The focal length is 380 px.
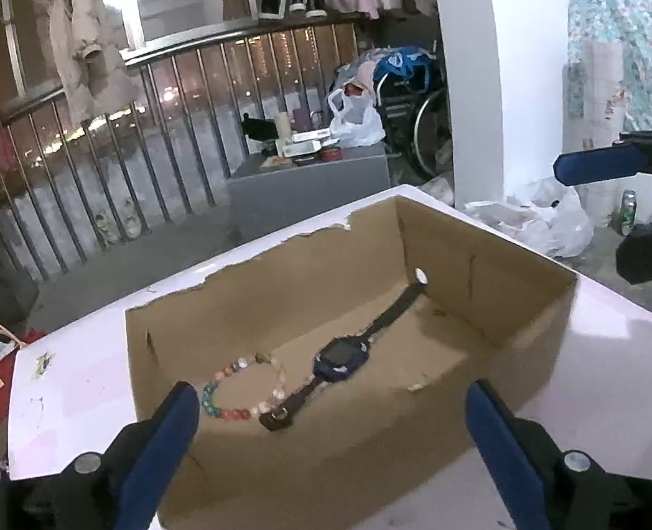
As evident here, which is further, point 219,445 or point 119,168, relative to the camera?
point 119,168

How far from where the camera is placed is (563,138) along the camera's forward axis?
140.6 centimetres

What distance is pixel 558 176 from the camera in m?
0.179

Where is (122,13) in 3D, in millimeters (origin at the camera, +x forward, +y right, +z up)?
(1630, -1176, 1475)

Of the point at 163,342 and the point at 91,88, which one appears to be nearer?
the point at 163,342

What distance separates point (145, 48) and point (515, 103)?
1900 mm

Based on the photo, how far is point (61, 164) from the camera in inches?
67.31

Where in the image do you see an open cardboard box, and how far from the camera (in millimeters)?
[350, 488], 179 millimeters

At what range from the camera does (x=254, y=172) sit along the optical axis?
4.244ft

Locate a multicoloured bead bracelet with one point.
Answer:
(247, 388)

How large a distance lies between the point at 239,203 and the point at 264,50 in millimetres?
1287

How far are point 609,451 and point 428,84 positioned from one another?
5.532 feet

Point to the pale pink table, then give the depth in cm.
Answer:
(83,388), 38.2 cm

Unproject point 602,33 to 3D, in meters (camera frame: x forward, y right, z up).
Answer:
(1.052, 1.125, 0.987)

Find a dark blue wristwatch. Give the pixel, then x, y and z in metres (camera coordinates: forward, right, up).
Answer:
(341, 366), at (0.330, 0.013, -0.090)

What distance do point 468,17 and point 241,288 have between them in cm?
134.4

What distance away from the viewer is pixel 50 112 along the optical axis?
1541 millimetres

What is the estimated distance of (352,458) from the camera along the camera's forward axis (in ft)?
0.543

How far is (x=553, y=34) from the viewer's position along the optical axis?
3.810 ft

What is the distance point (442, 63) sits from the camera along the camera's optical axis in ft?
5.017

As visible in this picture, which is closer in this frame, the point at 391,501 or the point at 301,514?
the point at 301,514

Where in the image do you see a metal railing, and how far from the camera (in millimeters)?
(182, 152), 2067 millimeters
